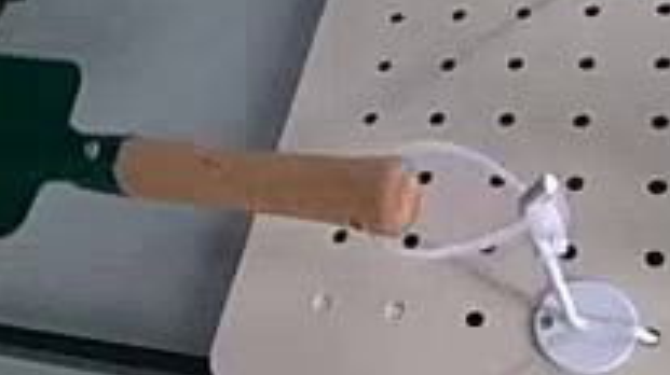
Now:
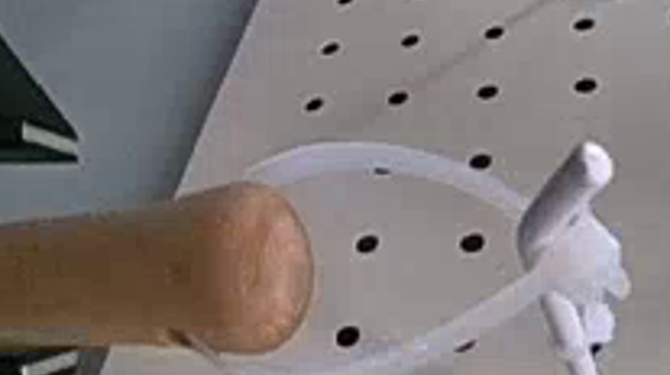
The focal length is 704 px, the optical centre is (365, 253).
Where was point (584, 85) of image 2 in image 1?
[585, 63]
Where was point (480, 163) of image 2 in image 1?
[507, 120]
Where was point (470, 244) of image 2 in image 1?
[496, 181]
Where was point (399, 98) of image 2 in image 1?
[449, 65]
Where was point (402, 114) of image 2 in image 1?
[452, 79]
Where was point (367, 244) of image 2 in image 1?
[424, 177]
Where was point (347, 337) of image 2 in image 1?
[411, 242]
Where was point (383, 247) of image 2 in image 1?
[435, 180]
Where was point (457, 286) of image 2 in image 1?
[487, 208]
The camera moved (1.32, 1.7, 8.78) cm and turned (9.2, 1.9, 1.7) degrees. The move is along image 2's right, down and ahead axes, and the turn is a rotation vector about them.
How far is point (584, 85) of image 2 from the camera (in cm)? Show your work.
In image 1: (585, 63)
Lens distortion: small
Corrected for the turn = (585, 63) rotated by (-9.2, -1.9, -1.7) degrees = (550, 176)
Disparity in y = 176 - 85 = 91 px
Pixels from centre = 176 - 253 = -77 px
Depth = (focal length × move down - pixels from centre × move ahead) / disparity = (704 × 1.7 - (-77) × 8.78) / 91 = (1196.8 - (-676.06)) / 91 = 1872.86 / 91 = 20.6 cm
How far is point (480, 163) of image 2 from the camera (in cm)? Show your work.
In image 1: (507, 120)
Lens distortion: small
Corrected for the turn = (507, 120) rotated by (-9.2, -1.9, -1.7) degrees = (478, 231)
Disparity in y = 231 - 163 = 68 px
Pixels from centre = 231 - 253 = -22 px
Depth = (focal length × move down - pixels from centre × move ahead) / disparity = (704 × 1.7 - (-22) × 8.78) / 68 = (1196.8 - (-193.16)) / 68 = 1389.96 / 68 = 20.4 cm
